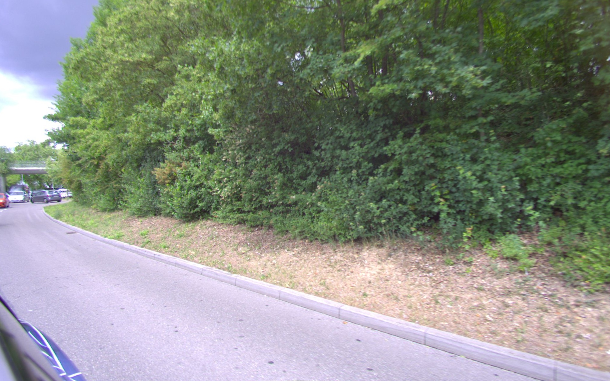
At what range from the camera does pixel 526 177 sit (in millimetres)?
4000

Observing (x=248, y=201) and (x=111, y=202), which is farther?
(x=111, y=202)

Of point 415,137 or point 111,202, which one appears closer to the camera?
point 415,137

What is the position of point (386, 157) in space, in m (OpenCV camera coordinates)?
(1.43, -0.52, 5.22)

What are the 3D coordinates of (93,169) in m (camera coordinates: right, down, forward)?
(-11.37, -1.08, 17.40)

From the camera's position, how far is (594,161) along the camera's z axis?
3994 mm

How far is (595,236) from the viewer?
3.58 m

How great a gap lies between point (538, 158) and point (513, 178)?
0.36 meters

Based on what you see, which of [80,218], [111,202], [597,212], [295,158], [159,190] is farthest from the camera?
[111,202]

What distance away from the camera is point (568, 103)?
587cm

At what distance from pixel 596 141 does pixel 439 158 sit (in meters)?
1.87

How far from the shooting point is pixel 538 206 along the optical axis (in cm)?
371

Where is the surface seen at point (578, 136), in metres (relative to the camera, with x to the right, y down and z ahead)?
(3.39, -0.63, 3.86)

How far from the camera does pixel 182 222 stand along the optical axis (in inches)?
364

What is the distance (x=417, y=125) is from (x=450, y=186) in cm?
148

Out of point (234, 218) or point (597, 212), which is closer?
point (597, 212)

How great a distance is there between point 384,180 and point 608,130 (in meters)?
3.23

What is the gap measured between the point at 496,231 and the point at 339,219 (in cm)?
240

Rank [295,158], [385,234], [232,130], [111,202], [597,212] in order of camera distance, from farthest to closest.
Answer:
[111,202] > [232,130] > [295,158] > [385,234] > [597,212]

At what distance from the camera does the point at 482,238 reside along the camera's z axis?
420 cm

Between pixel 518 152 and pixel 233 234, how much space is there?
5650mm

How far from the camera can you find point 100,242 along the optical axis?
373 inches

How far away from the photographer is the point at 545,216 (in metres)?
4.09
